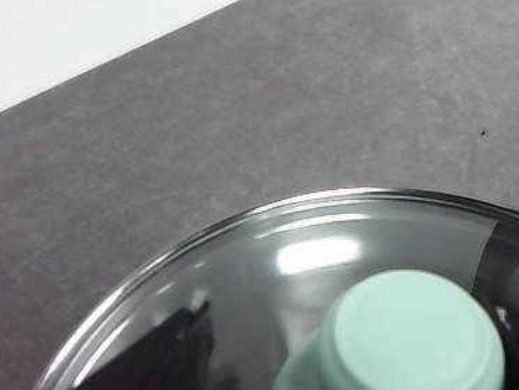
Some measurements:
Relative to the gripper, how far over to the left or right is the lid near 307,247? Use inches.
0.5 in left
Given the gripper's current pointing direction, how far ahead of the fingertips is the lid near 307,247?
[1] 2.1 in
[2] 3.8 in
[1]
